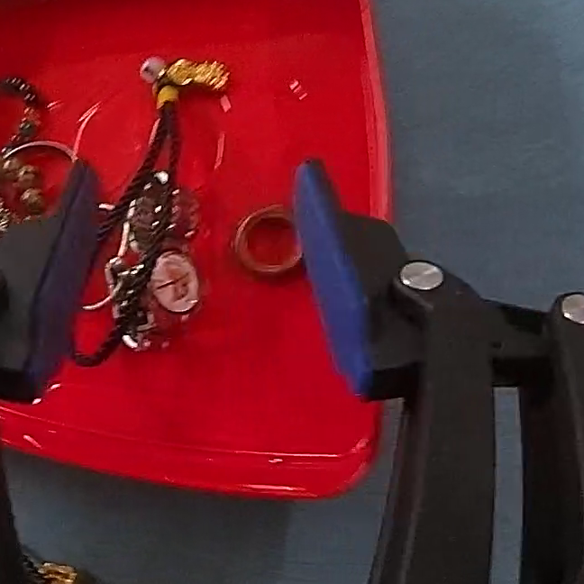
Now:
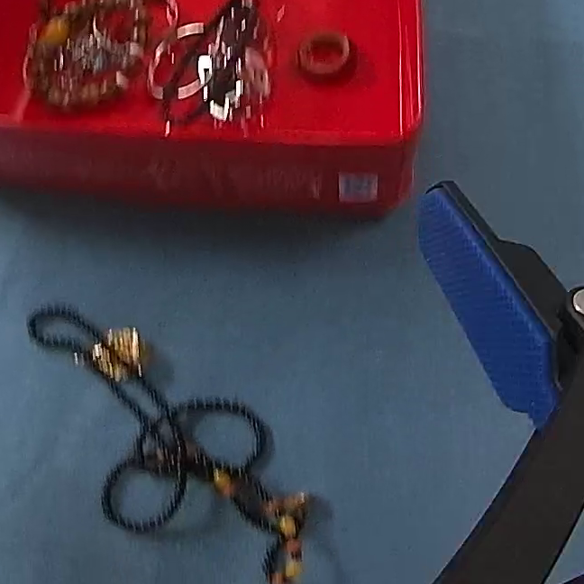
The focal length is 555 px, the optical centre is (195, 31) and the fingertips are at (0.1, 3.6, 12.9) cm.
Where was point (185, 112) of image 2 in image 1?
[93, 342]
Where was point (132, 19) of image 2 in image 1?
[23, 198]
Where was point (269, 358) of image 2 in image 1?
out of view
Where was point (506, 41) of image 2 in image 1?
[518, 196]
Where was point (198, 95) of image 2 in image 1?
[108, 316]
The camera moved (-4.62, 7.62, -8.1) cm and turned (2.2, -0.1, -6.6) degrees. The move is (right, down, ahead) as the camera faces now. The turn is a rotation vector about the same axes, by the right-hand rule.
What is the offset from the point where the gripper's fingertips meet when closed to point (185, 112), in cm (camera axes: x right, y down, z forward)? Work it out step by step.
Same point in image 1: (93, 342)
Lens distortion: too large to triangulate
Depth by eye ≈ 26.7 cm
Right of the camera = (x - centre x) × depth / focal length = (185 - 195) × 26.7 / 555 = -0.5 cm
Down from the camera = (y - centre y) × depth / focal length = (112 - 31) × 26.7 / 555 = 3.9 cm
From the fingertips = (right, down, depth) - fingertips = (-0.5, 3.9, 26.7) - (0.1, 3.6, 12.9) = (-0.6, 0.3, 13.8) cm
Would the fingertips close on that exact spot? no
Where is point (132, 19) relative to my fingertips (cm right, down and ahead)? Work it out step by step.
Same point in image 1: (23, 198)
Lens distortion: significant, but it mostly cancels in the depth
Corrected for the turn = (23, 198) rotated by (-2.2, 0.1, 6.6) degrees = (3, 200)
Parallax in y = 200 - 19 = 181 px
Pixels from centre = 200 - 31 = 169 px
Depth = (focal length × move down - pixels from centre × move ahead) / parallax = (555 × 7.62 - 169 × (-8.1)) / 181 = (4229.1 - (-1368.9)) / 181 = 5598 / 181 = 30.9 cm
Right of the camera = (x - centre x) × depth / focal length = (132 - 195) × 30.9 / 555 = -3.5 cm
Down from the camera = (y - centre y) × depth / focal length = (19 - 31) × 30.9 / 555 = -0.7 cm
From the fingertips = (right, down, depth) - fingertips = (-3.5, -0.7, 30.9) - (0.1, 3.6, 12.9) = (-3.6, -4.3, 18.0) cm
Would the fingertips close on that exact spot? no
